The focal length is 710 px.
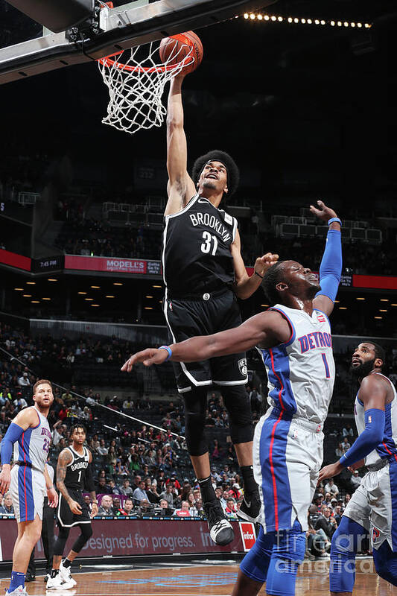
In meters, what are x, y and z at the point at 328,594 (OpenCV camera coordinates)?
(1.67, 3.80, 9.07)

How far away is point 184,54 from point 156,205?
29347 millimetres

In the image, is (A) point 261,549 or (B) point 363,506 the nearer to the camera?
(A) point 261,549

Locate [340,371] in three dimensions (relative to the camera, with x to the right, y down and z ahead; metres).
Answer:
(6.18, 3.20, 30.94)

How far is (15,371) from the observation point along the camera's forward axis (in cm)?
2391

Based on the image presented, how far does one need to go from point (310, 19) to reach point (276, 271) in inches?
879

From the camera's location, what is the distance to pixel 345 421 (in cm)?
2723

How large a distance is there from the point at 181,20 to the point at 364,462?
437 centimetres

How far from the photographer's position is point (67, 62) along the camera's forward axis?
443 cm

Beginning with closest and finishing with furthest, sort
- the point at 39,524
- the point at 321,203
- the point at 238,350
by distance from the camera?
the point at 238,350
the point at 321,203
the point at 39,524

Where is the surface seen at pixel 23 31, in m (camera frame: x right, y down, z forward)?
(-1.14, -1.73, 4.62)

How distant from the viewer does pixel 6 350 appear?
1015 inches

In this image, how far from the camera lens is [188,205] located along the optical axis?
14.5 feet

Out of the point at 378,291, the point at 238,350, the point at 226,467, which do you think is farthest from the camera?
the point at 378,291

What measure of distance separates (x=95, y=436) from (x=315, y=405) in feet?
50.9

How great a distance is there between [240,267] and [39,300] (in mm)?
29146

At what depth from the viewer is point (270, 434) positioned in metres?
4.09

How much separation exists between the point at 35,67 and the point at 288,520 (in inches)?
124

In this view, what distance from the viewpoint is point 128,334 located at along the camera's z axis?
1260 inches

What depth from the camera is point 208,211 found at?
4.43 metres

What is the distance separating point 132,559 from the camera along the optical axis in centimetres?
1327

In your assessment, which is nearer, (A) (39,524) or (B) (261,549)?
(B) (261,549)

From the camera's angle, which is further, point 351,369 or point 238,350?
point 351,369
